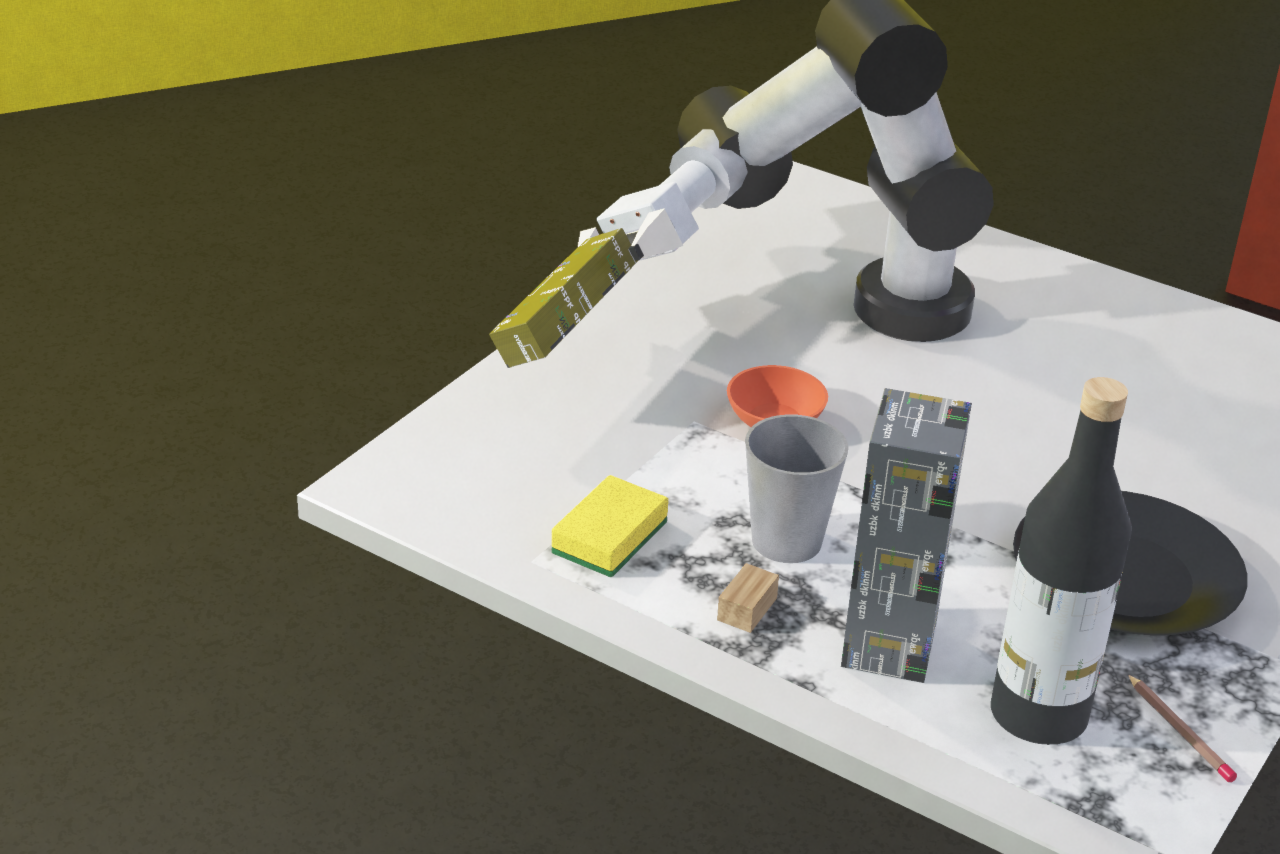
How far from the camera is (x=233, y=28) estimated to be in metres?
4.35

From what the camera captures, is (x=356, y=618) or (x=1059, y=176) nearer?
(x=356, y=618)

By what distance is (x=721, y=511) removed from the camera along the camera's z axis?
1.76 metres

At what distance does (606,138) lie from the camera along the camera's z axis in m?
4.25

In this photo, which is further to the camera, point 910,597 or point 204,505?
point 204,505

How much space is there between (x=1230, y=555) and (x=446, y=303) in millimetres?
2182

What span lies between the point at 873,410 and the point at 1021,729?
1.452 feet

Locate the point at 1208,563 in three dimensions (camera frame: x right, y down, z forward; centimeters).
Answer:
(48.1, 11.5, 171.3)

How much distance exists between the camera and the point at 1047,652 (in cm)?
149.0

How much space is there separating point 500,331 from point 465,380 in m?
0.14

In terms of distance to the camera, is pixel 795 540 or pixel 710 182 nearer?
pixel 795 540

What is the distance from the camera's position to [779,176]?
6.699 feet

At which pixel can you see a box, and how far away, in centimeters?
[904, 533], 151.5 centimeters

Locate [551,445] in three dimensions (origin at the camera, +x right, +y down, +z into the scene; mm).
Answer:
(-80, 17, 1835)

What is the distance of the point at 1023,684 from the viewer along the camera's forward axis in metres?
1.52

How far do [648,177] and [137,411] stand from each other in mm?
1229

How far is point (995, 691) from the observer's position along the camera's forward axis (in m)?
1.56

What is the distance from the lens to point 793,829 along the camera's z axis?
2660 mm

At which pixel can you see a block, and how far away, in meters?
(747, 597), 1.630 meters
